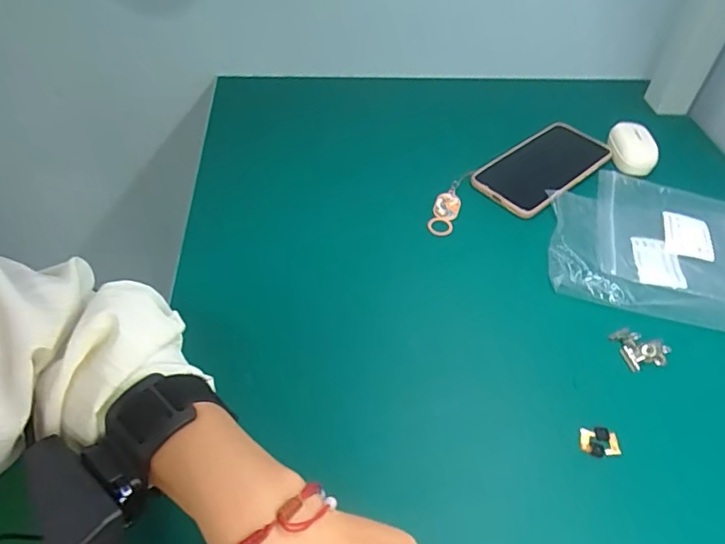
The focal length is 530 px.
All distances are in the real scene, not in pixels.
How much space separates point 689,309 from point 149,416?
0.430 metres

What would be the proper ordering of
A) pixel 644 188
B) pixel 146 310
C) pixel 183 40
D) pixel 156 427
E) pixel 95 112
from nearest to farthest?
1. pixel 156 427
2. pixel 146 310
3. pixel 183 40
4. pixel 95 112
5. pixel 644 188

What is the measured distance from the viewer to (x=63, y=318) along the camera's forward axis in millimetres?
280

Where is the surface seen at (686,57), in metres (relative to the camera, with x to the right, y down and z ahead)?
(0.396, -0.263, 0.649)

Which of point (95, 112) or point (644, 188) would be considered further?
point (644, 188)

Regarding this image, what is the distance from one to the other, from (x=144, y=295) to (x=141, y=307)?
11mm

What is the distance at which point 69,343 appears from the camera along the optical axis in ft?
0.902

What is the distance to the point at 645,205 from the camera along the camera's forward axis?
54.0cm

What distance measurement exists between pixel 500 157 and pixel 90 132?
42.6cm

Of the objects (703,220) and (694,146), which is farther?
(694,146)

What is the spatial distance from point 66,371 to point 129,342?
0.118ft

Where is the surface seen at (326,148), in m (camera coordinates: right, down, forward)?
(-0.038, -0.132, 0.568)

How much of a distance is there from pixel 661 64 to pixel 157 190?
65.2 cm

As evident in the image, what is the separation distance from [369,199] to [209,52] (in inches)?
10.82

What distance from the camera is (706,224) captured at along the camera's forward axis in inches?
20.63

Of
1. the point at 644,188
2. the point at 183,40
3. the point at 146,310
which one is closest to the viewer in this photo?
the point at 146,310

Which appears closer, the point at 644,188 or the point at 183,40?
the point at 183,40

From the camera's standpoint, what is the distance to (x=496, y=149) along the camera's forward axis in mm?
575

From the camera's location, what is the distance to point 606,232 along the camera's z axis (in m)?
0.509

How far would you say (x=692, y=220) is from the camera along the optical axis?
20.65 inches

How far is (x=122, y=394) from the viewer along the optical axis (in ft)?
0.879

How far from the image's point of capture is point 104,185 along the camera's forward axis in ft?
2.102

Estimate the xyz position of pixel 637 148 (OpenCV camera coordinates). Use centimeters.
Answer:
(29.7, -13.3, 57.3)
